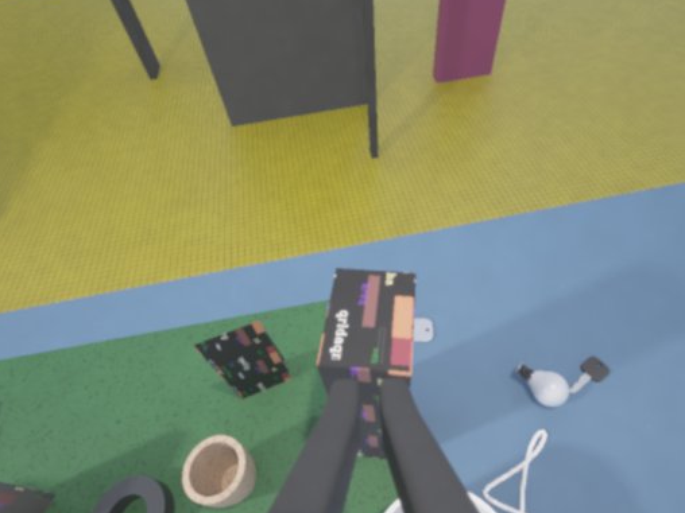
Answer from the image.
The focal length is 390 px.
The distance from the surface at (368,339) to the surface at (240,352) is 6.5 inches.
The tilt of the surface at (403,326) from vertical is 90 degrees.
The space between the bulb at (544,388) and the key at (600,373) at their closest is 0.4 inches.
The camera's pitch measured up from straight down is 39 degrees.
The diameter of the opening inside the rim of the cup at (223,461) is 1.5 inches.
